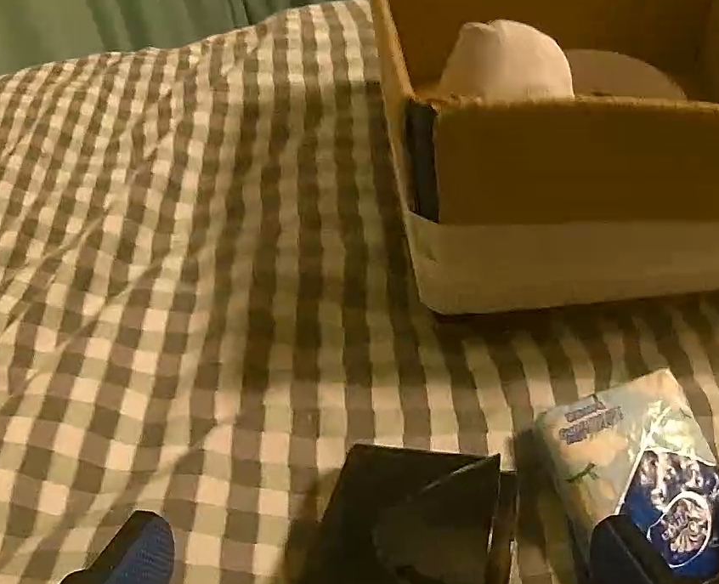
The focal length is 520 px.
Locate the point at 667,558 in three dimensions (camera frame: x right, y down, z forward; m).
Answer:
(0.086, 0.071, 0.112)

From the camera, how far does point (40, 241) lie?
0.23 meters

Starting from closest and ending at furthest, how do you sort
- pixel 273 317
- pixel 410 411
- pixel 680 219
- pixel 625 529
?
pixel 625 529 < pixel 680 219 < pixel 410 411 < pixel 273 317

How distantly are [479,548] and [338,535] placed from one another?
3.4 cm

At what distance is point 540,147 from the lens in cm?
11.8

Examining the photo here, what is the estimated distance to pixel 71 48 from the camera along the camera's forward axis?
0.93 metres

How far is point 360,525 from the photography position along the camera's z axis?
0.12 metres

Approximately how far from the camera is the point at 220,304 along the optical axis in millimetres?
196

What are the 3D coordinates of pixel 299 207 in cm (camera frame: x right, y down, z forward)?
(-2.7, -3.8, 23.2)

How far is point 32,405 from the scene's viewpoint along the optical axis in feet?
0.48

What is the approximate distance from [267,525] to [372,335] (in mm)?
82

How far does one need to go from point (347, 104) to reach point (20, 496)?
24.4 centimetres

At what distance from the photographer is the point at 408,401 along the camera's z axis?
16.9cm

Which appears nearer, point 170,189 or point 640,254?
point 640,254

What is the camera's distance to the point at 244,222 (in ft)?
0.76

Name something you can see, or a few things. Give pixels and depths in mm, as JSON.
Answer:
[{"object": "black case", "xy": [400, 570], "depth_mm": 106}, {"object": "blue-and-white tissue pack", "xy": [642, 469], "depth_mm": 130}, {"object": "grey-and-white checked blanket", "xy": [77, 264], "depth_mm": 209}, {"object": "open cardboard box", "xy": [655, 188], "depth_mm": 126}]

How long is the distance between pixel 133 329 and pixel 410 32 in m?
0.21

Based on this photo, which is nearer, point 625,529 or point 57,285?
point 625,529
